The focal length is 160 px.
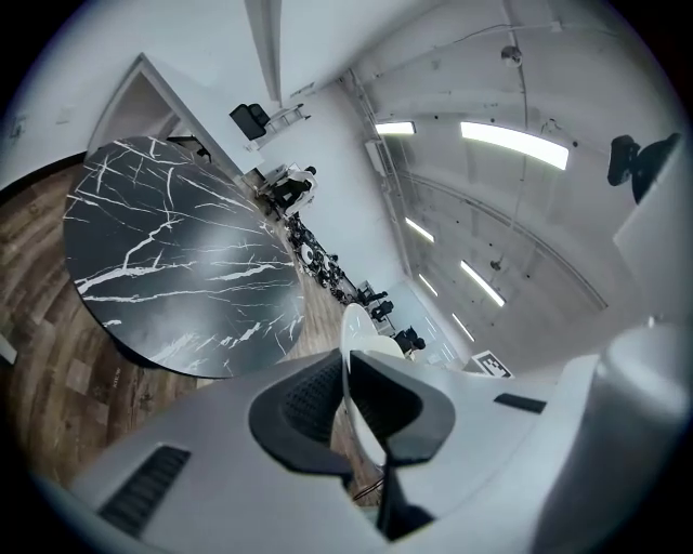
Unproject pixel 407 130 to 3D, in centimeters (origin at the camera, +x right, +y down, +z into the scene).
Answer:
(100.4, -227.5, 201.3)

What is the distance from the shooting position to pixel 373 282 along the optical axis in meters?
7.04

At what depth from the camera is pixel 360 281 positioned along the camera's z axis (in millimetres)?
6775

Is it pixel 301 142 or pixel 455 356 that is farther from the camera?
pixel 455 356

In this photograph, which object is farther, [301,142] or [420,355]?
[420,355]

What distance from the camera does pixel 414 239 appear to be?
579.3cm

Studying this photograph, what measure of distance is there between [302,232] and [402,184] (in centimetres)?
311.7

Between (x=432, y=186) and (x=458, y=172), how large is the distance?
794 mm

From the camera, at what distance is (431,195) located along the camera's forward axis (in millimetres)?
3862

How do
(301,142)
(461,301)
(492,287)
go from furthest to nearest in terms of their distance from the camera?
(461,301) → (301,142) → (492,287)

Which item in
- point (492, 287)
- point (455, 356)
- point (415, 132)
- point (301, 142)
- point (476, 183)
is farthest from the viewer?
point (455, 356)

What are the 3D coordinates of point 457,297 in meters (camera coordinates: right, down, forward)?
(4.435, 0.945, 5.650)

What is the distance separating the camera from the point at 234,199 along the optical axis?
1.851ft

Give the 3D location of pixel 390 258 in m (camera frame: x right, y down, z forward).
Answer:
(1.869, -0.614, 6.510)

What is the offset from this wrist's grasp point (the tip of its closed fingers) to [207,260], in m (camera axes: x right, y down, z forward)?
(-0.326, -0.083, 0.204)

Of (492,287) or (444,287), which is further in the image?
(444,287)

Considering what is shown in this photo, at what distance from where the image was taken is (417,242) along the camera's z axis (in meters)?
5.91

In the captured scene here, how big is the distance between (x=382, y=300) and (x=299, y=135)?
224.92 inches

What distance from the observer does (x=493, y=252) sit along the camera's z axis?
2.90 m

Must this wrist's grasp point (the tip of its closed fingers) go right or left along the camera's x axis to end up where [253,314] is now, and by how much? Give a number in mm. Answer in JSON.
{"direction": "left", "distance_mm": 233}

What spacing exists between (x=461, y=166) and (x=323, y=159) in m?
3.16

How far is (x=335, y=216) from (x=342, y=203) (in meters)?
0.45

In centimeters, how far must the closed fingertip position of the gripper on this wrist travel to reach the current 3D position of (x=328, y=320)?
271.1

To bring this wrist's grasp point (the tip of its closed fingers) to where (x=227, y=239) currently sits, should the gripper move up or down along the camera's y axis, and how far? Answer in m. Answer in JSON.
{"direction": "up", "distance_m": 0.153}

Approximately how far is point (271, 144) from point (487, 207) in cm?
467.3

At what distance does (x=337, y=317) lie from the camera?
3189mm

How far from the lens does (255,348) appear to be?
12.27 inches
